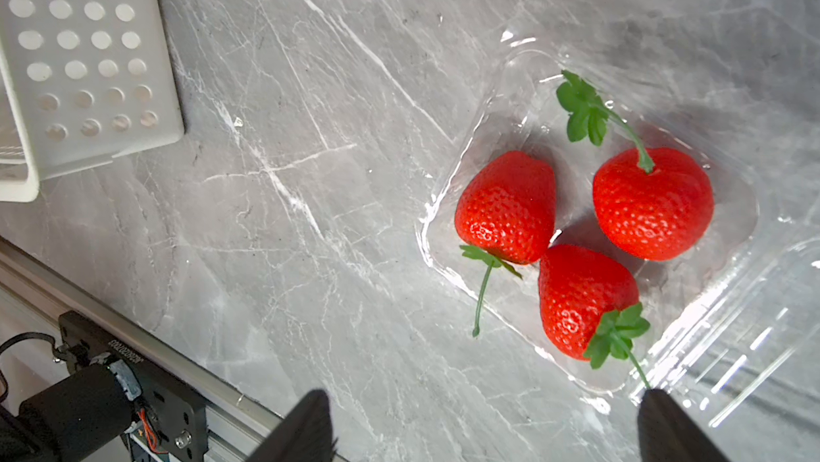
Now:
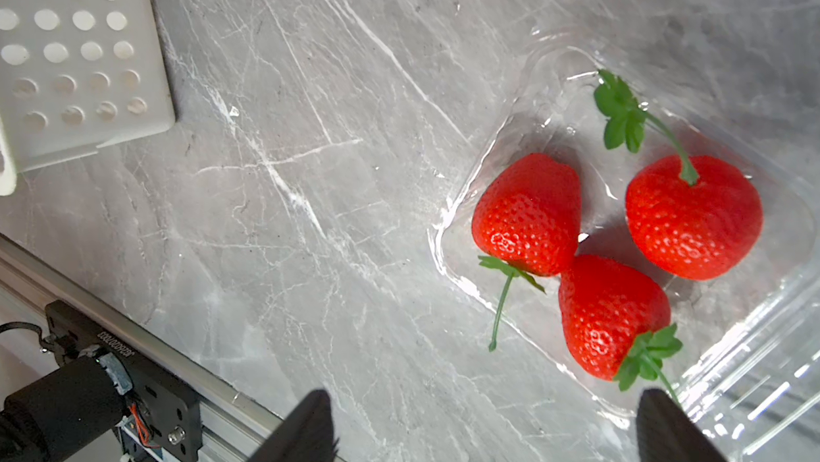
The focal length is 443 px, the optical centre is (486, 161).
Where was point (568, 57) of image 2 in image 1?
[539, 61]
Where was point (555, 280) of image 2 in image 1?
[532, 268]
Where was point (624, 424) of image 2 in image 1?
[605, 409]
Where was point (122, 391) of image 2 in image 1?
[131, 396]
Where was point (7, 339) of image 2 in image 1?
[21, 350]
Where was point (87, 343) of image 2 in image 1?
[98, 351]
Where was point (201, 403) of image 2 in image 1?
[207, 406]
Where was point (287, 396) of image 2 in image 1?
[288, 396]
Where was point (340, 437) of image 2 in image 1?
[339, 436]
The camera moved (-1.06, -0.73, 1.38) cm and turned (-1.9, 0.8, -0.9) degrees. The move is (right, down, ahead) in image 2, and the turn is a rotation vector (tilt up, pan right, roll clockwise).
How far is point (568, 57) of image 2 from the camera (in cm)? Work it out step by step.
In image 1: (539, 61)
Lens distortion: small
With the camera's turn undone = (539, 61) rotated by (1.9, -0.8, 0.9) degrees = (535, 46)
Shift in x = 535 - 568 = -33 px
Pixels from centre = 535 - 486 = 49 px
Depth = (focal length * move right - pixels from centre * move ahead) / shift = (443 * (-1.06) - 49 * 1.38) / (-33) = (-469.58 - 67.62) / (-33) = -537.2 / (-33) = 16.3 cm
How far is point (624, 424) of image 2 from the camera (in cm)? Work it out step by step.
In image 1: (605, 409)
Lens distortion: small, but non-square pixels can throw off triangulation
Estimated depth: about 19.6 cm
